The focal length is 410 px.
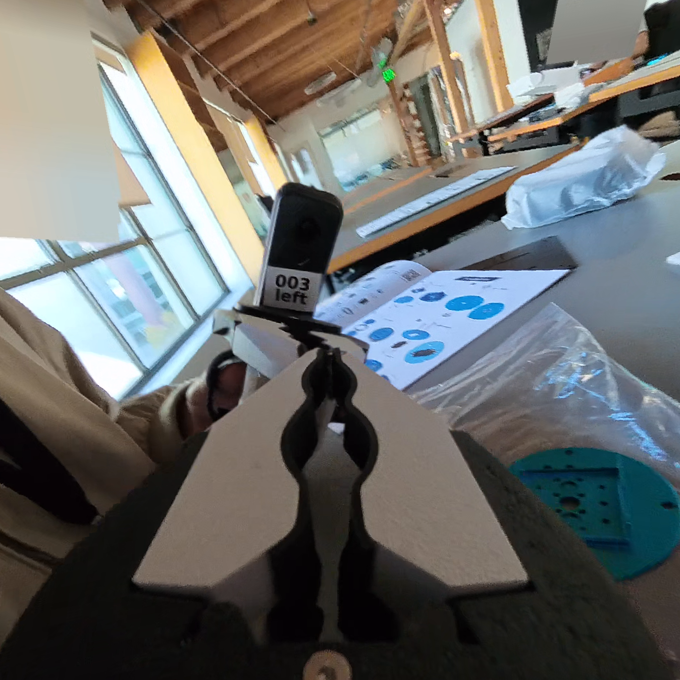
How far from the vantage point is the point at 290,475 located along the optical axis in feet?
0.26

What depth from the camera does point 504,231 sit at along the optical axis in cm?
65.6

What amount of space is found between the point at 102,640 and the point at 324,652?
0.03 meters

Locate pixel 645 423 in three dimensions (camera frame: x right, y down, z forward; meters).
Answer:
(0.160, 0.046, 0.210)

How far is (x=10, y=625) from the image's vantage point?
172 mm

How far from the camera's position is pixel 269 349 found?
17.1 centimetres

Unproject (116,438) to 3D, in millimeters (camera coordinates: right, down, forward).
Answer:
(-165, 76, 289)

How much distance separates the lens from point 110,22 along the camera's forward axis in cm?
419.4

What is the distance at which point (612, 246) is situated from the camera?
44.0 cm

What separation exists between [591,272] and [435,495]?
40.4 cm

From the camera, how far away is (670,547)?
5.86 inches

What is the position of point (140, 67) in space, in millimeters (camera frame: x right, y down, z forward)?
(-2004, -2644, 4494)

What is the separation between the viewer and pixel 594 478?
0.19 metres

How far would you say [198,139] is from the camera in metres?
4.66

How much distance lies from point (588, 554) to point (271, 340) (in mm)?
138

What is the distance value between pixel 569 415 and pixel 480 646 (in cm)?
22.2
